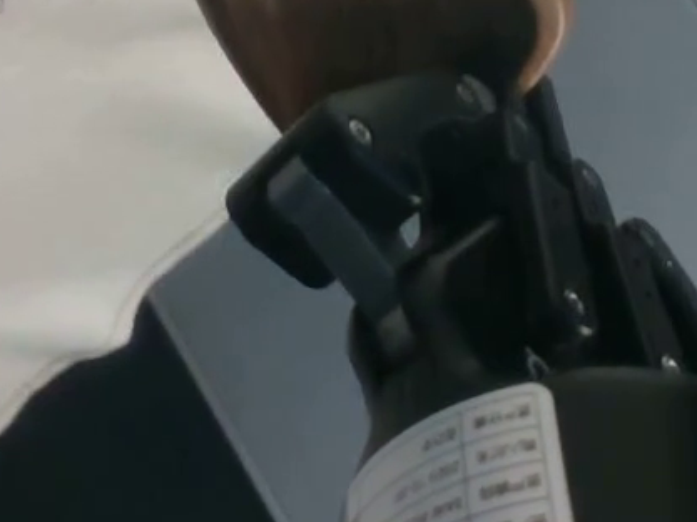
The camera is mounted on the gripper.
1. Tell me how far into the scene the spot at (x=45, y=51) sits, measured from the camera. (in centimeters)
35.7 cm.
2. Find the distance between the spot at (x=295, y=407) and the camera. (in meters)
1.413 m.
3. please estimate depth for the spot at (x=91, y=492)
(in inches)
50.7 in.
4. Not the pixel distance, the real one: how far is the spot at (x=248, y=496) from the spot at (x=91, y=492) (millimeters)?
261 mm.
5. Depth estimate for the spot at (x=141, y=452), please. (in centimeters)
138.6 cm.
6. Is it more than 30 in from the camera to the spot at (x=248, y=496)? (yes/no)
Yes.
